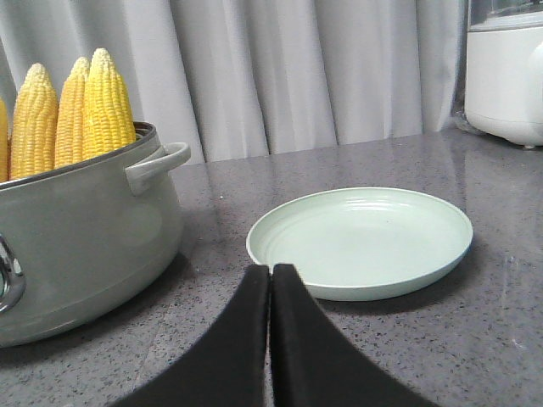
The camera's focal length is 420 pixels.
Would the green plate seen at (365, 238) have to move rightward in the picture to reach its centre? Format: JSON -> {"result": "no"}
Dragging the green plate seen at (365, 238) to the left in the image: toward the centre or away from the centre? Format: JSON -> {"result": "toward the centre"}
